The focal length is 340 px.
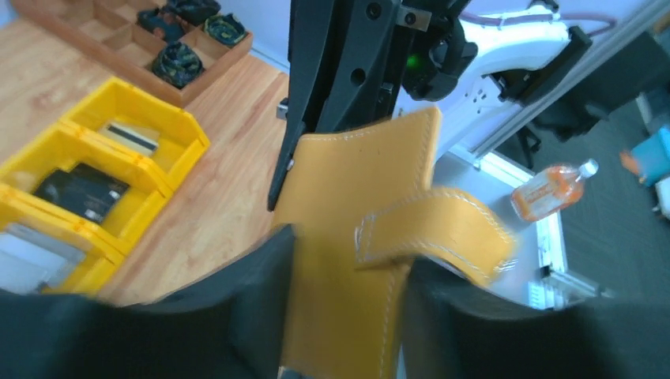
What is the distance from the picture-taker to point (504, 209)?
90.5cm

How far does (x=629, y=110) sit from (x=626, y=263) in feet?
8.269

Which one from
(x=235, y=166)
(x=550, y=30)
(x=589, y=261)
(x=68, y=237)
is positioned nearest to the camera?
(x=550, y=30)

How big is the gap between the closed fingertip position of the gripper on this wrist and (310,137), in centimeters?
5.0

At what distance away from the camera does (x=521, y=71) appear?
46.7cm

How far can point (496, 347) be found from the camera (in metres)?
0.050

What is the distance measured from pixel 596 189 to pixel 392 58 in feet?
11.021

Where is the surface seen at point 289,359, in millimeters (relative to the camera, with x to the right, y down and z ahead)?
(-21, 67, 136)

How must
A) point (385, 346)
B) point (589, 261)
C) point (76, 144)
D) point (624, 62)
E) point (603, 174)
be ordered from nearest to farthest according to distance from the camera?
point (385, 346) < point (76, 144) < point (624, 62) < point (589, 261) < point (603, 174)

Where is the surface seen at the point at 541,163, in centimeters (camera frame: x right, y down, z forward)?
(157.5, -23.6, 265.9)

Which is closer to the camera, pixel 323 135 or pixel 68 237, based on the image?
pixel 323 135

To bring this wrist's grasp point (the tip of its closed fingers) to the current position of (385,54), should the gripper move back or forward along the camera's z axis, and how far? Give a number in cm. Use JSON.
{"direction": "forward", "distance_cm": 2.3}

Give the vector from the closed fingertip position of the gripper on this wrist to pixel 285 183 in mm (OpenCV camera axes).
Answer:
(-25, -23, 12)

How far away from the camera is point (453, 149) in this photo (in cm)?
94.4

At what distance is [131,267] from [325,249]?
1.596ft

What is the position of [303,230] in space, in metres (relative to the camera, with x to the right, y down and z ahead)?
(-0.016, 0.016, 0.144)

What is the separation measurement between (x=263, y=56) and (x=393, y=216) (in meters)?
0.843

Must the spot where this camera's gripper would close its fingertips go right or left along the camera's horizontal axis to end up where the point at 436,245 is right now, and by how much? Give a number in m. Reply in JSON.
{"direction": "right", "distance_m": 0.029}

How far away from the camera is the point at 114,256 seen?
462 mm

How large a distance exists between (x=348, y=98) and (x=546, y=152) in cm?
310.7

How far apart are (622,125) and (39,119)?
15.749 feet

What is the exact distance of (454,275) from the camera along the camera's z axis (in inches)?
3.69

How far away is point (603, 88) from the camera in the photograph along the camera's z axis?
6.635ft

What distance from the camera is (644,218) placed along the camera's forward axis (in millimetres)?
2888

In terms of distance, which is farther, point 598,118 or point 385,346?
point 598,118

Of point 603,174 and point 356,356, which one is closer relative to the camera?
point 356,356

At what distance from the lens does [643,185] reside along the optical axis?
318.5 cm
